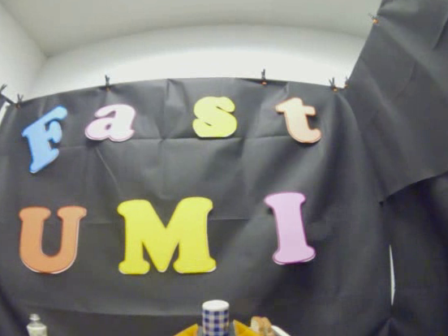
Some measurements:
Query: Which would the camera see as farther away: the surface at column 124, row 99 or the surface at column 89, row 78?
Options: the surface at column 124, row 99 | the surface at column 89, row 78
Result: the surface at column 89, row 78
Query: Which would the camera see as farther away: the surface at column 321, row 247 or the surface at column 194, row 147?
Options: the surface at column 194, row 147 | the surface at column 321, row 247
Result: the surface at column 194, row 147
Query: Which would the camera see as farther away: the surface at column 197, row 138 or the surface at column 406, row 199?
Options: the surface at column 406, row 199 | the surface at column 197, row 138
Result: the surface at column 197, row 138
